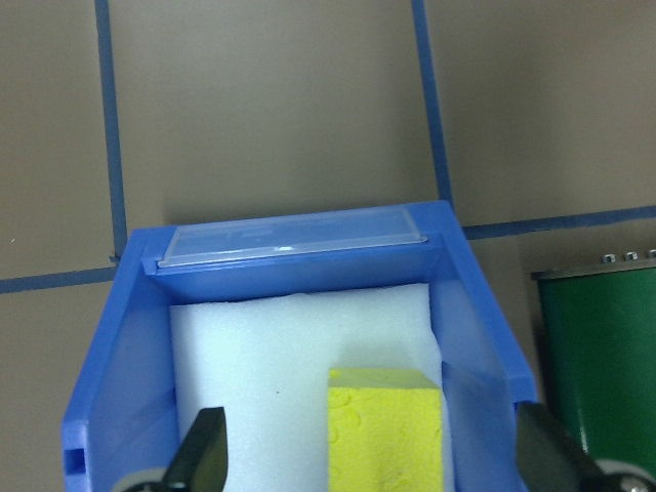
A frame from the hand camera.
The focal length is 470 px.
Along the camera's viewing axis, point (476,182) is 0.346 m out.
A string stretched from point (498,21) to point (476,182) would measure 0.125 m.
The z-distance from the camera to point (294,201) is 0.345 m.
